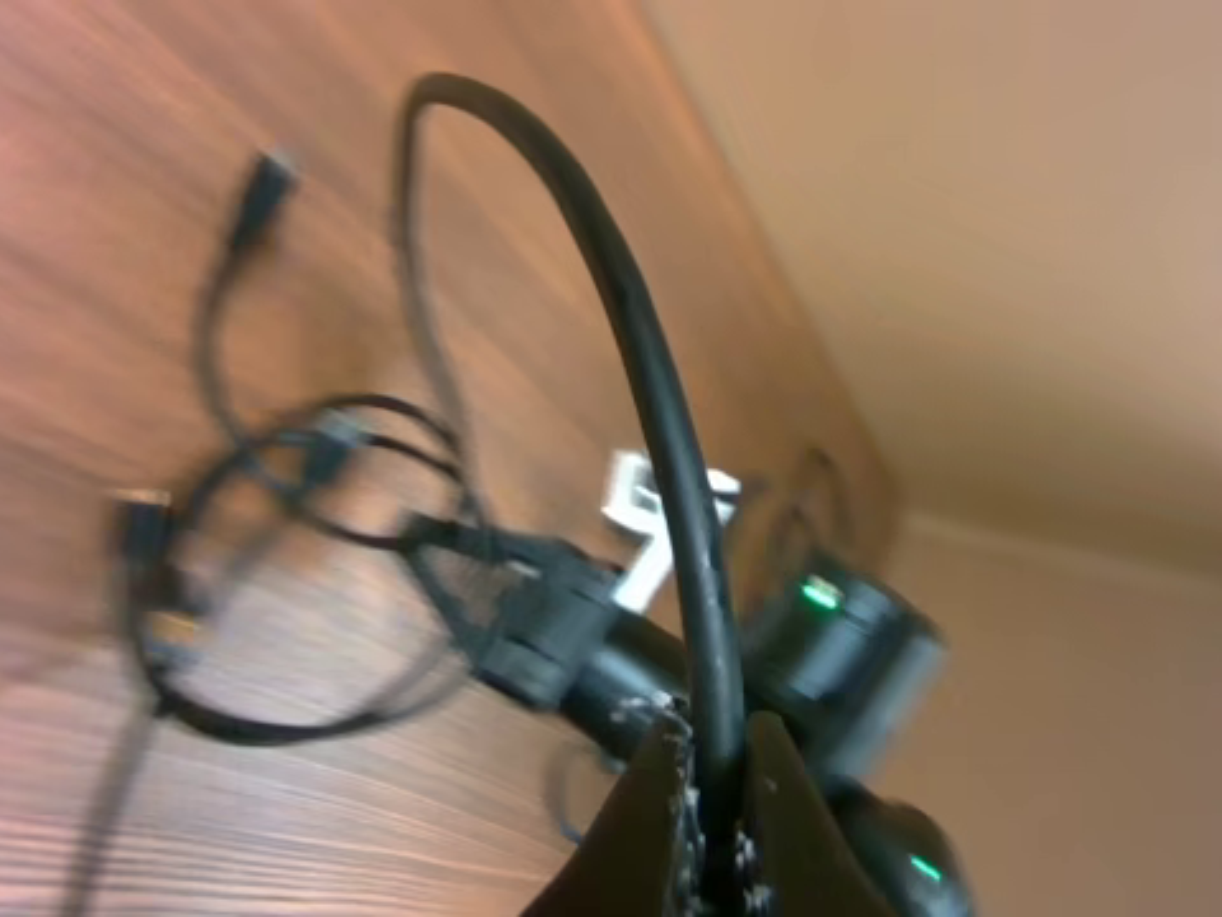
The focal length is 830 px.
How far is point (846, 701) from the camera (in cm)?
32.8
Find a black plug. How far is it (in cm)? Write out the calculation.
Location: (273, 177)
Edge pixels: (239, 253), (283, 155)
Size in the image = √((283 - 239)² + (253 - 155)²) = 107 px
Physical size ≈ 4.6 cm
Depth = focal length · physical size / size in the image = 830 · 4.6 / 107 = 35.7 cm
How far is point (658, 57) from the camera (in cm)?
53.5
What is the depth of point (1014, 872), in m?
0.84
